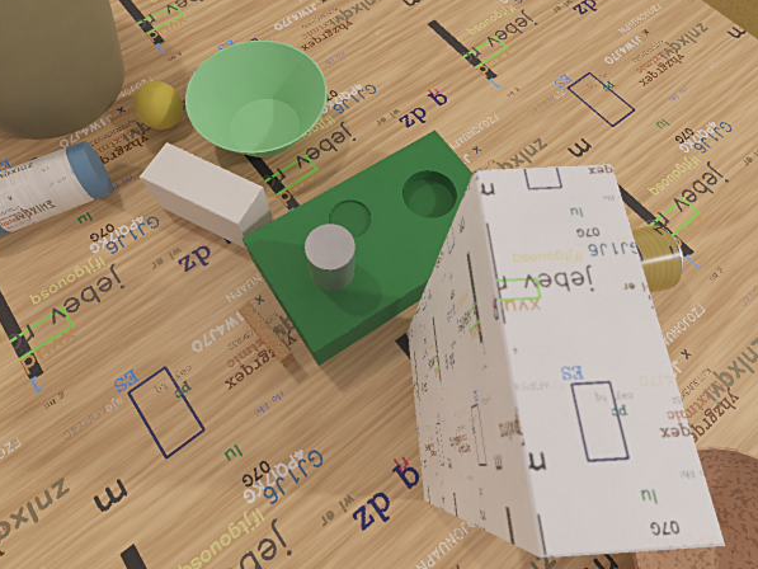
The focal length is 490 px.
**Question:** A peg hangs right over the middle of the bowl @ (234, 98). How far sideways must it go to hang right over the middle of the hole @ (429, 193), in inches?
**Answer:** roughly 7.0 in

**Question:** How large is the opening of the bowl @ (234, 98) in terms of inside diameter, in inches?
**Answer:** roughly 4.7 in

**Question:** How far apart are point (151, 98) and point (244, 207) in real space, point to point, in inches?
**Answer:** roughly 5.9 in

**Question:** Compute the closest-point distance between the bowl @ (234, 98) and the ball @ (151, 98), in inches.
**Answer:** roughly 0.9 in

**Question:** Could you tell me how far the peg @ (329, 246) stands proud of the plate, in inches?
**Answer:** roughly 1.7 in

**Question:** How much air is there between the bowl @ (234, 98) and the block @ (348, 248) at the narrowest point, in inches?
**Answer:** roughly 2.2 in

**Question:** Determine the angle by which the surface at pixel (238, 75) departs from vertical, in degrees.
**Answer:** roughly 31 deg

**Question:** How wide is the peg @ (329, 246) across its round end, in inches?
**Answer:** roughly 1.3 in

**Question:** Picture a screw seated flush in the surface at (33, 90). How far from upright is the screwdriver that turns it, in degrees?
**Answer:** roughly 79 deg

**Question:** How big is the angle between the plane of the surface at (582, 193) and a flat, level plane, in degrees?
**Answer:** roughly 0 deg

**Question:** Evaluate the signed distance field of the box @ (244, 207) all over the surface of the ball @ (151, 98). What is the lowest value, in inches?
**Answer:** roughly 1.9 in

